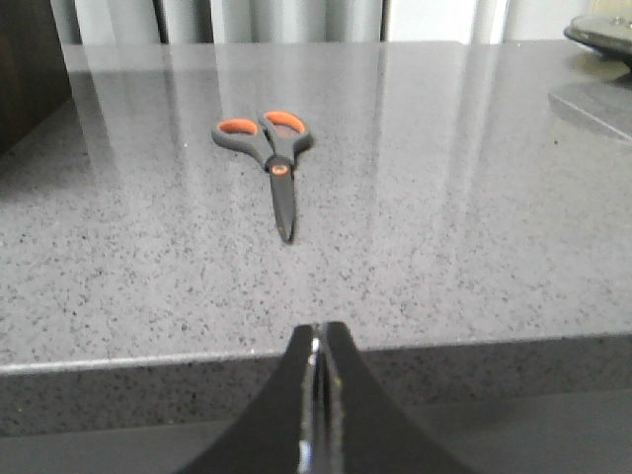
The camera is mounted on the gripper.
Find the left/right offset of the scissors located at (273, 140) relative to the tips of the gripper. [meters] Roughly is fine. left by 0.03 m
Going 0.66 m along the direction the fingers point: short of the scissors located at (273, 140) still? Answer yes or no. no
